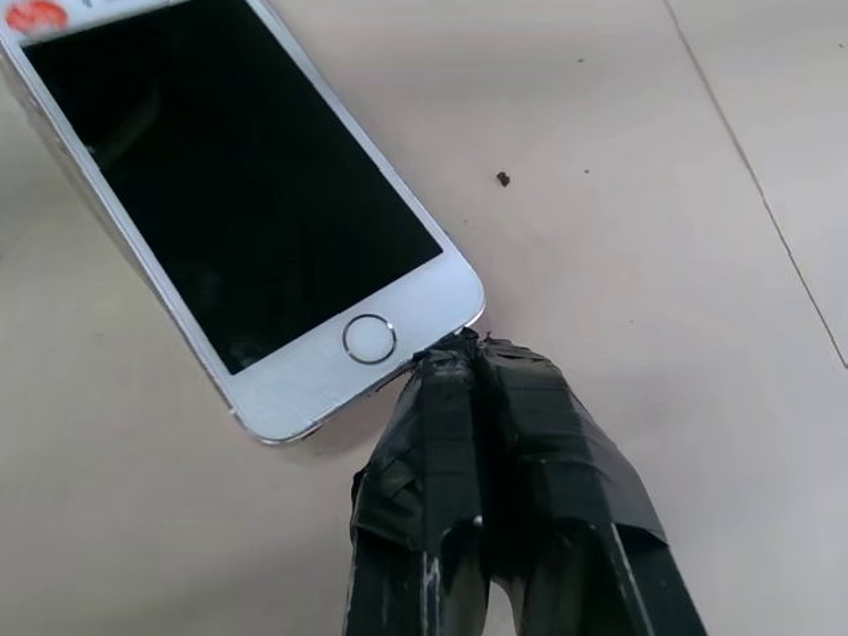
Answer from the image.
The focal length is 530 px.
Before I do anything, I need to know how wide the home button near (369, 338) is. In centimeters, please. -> 1.1 cm
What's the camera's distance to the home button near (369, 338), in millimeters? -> 107 mm
